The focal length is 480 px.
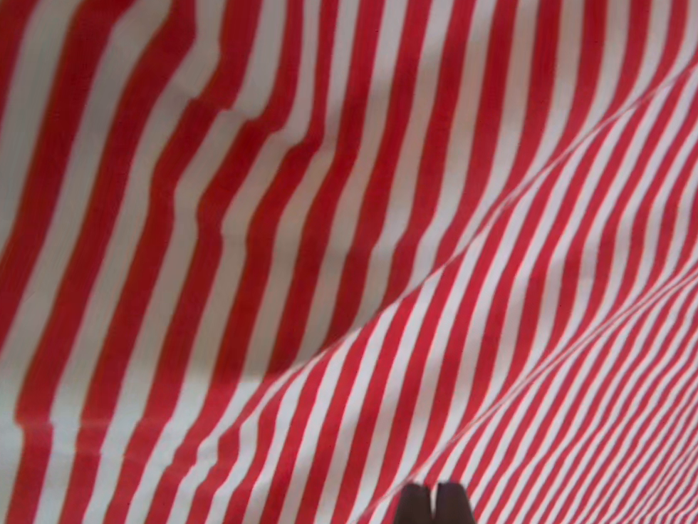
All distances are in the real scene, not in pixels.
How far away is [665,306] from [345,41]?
13.8 cm

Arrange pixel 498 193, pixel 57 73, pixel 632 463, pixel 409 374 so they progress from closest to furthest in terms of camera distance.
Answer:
1. pixel 57 73
2. pixel 498 193
3. pixel 409 374
4. pixel 632 463

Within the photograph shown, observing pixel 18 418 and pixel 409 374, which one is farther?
pixel 409 374

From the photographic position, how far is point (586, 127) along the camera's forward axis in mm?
108

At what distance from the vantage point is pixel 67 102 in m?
0.090

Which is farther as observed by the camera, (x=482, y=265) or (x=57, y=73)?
(x=482, y=265)

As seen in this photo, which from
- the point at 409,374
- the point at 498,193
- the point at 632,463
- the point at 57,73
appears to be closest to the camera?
the point at 57,73

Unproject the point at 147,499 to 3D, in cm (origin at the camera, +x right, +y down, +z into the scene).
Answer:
(-5.0, 5.7, 13.7)

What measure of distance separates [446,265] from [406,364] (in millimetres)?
31

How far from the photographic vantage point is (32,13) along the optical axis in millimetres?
83

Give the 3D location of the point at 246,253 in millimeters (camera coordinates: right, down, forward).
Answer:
(-21, -2, 110)

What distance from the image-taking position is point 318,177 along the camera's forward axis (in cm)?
10.5

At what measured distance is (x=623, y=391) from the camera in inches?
6.58

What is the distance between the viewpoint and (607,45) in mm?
99

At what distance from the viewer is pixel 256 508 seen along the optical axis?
0.489ft

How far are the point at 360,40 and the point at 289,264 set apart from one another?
0.157 ft

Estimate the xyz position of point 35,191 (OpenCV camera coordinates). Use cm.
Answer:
(-5.4, -1.2, 9.6)

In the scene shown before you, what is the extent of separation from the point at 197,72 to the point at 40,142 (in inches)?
1.11

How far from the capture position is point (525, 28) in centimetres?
9.6

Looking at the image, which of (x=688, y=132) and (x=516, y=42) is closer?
(x=516, y=42)

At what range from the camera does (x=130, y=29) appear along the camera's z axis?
86 mm

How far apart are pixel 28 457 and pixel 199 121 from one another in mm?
82

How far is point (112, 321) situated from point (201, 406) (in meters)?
0.029
